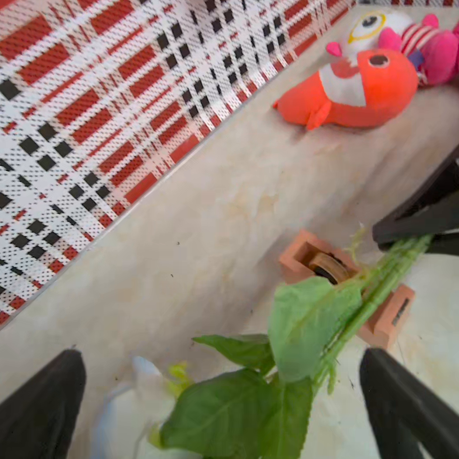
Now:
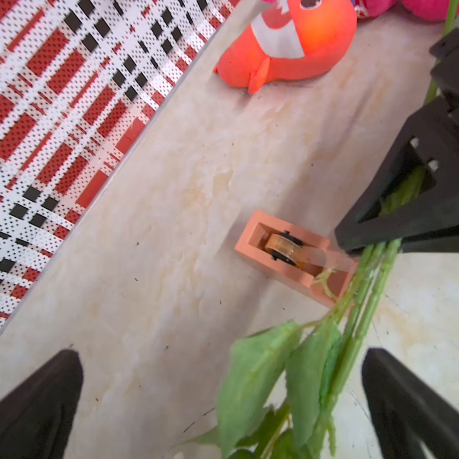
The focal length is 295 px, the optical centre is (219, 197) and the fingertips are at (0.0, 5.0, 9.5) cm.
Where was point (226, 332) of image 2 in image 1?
[254, 340]
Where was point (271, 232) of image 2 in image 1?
[317, 251]
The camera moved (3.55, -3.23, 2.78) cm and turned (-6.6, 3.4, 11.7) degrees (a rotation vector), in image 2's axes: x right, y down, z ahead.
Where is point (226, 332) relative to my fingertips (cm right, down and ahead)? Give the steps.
Same point in image 1: (254, 340)
Lens distortion: small
Corrected for the turn = (254, 340) rotated by (6.6, -3.4, -11.7) degrees = (259, 292)
Shift in y = 292 − 332 = -40 px
Pixels from centre = 292 − 197 = 95 px
Depth = (focal length × move down − pixels from centre × move ahead) ÷ shift = (295 × (-3.23) − 95 × 2.78) ÷ (-40) = (-952.85 − 264.1) ÷ (-40) = -1216.95 ÷ (-40) = 30.4 cm
Right of the camera ≈ 0.7 cm
Down from the camera ≈ 13.0 cm
Offset = (right, down, depth) − fingertips = (0.7, 13.0, 30.4) − (0.0, 5.0, 9.5) = (0.7, 8.0, 20.9) cm
Between the fingers? no
